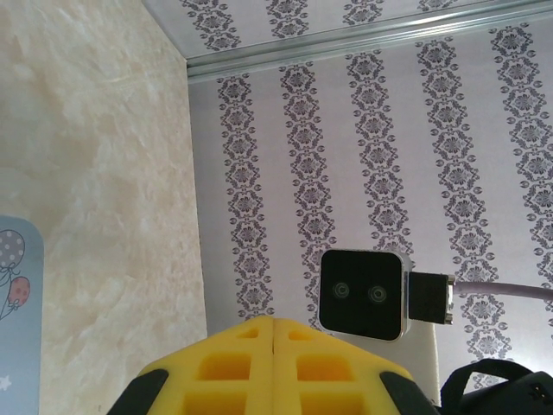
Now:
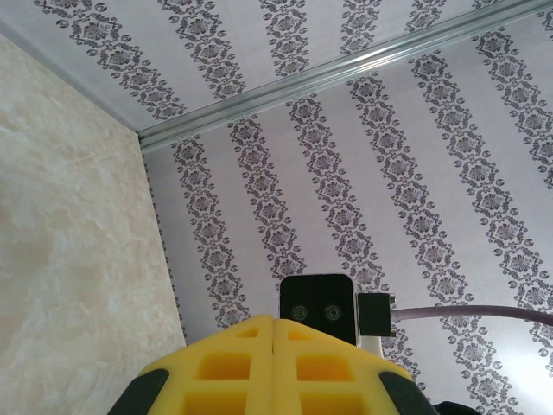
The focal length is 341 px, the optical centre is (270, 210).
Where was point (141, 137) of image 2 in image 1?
[189, 65]
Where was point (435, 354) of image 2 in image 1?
[448, 339]
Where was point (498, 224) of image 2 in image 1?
[546, 223]
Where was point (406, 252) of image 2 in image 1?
[441, 233]
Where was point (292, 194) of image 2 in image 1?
[334, 153]
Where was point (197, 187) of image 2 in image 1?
[237, 128]
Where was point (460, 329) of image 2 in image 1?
[479, 320]
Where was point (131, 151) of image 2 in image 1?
[179, 76]
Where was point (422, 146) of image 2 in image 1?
[483, 127]
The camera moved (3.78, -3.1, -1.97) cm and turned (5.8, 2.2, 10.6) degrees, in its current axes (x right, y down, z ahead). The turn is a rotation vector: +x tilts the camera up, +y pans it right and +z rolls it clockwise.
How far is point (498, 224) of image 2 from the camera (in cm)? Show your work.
Match in image 1: (546, 223)
Lens distortion: small
Corrected for the turn = (546, 223) rotated by (-5.8, -2.2, -10.6) degrees = (526, 208)
Parallax in x = 526 - 498 = 28 px
Pixels from centre = 526 - 270 = 256 px
Depth = (focal length * move right - pixels from centre * move ahead) / parallax = (341 * 3.78 - 256 * (-1.97)) / 28 = (1288.98 - (-504.32)) / 28 = 1793.3 / 28 = 64.0 cm
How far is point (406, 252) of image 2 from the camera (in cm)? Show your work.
Match in image 1: (441, 233)
Lens distortion: small
Corrected for the turn = (441, 233) rotated by (-5.8, -2.2, -10.6) degrees = (431, 237)
Parallax in x = 431 - 406 = 25 px
Pixels from centre = 431 - 270 = 161 px
Depth = (focal length * move right - pixels from centre * move ahead) / parallax = (341 * 3.78 - 161 * (-1.97)) / 25 = (1288.98 - (-317.17)) / 25 = 1606.15 / 25 = 64.2 cm
